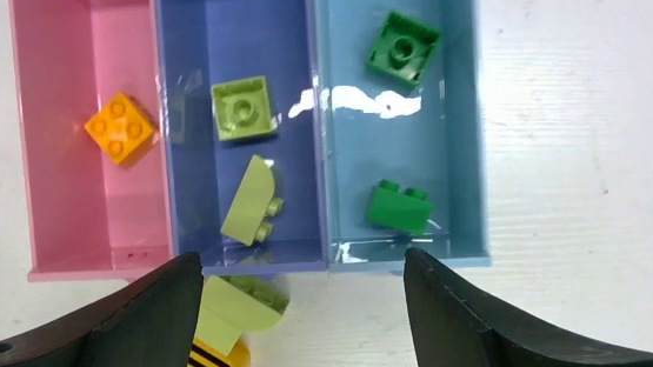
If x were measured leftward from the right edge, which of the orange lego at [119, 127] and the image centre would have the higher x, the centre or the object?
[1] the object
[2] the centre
[1] the object
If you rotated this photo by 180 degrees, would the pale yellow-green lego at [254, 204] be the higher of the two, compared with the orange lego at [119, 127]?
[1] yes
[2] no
[1] yes
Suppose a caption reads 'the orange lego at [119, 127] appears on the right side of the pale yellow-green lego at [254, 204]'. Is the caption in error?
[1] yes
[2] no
[1] yes
